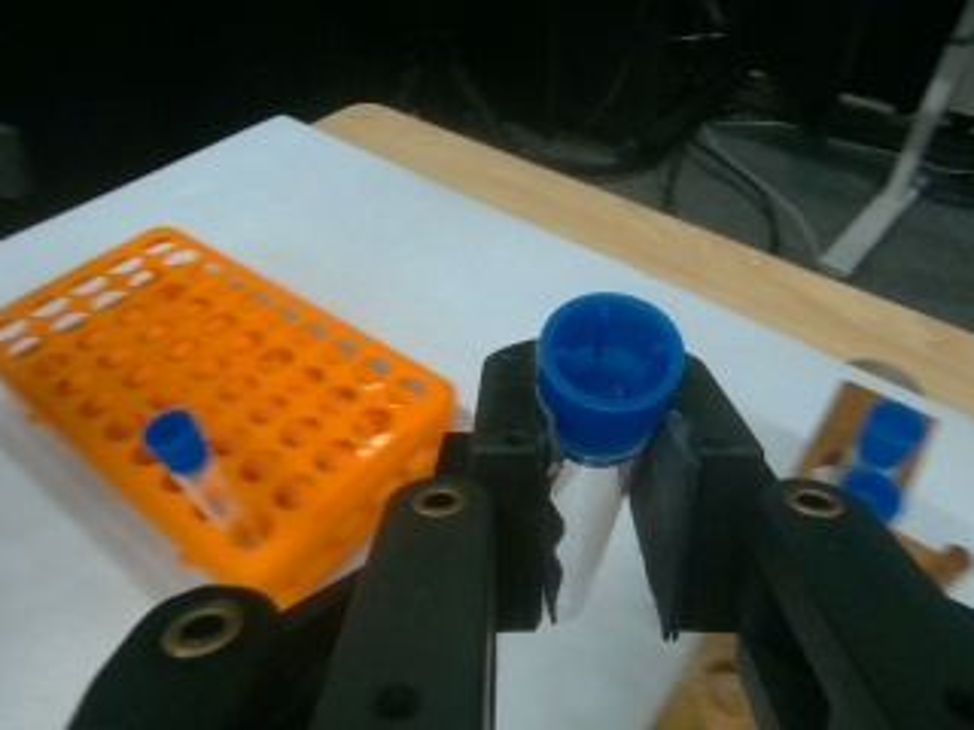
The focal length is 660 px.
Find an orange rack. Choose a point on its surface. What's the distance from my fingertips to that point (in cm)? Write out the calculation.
Where the fingertips would meet: pixel (574, 402), depth ≈ 11.2 cm
Orange rack: pixel (162, 330), depth ≈ 34.4 cm
Forward = object depth − fingertip depth = 34.4 − 11.2 = 23.2 cm
Right of the fingertips ≈ -19.7 cm
Down from the fingertips ≈ -2.4 cm
Straight-line distance = √(forward² + right² + down²) = √(23.2² + (-19.7)² + (-2.4)²) = 30.5 cm
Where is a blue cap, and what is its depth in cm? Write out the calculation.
Position in the image: (610, 348)
Edge pixels: (611, 293), (611, 460)
Size in the image = 460 − 293 = 167 px
Real size ≈ 2.2 cm
Depth = focal length × real size / size in the image = 660 × 2.2 / 167 = 8.7 cm
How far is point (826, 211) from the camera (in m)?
1.608
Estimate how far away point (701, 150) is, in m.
1.821
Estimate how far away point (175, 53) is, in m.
1.081
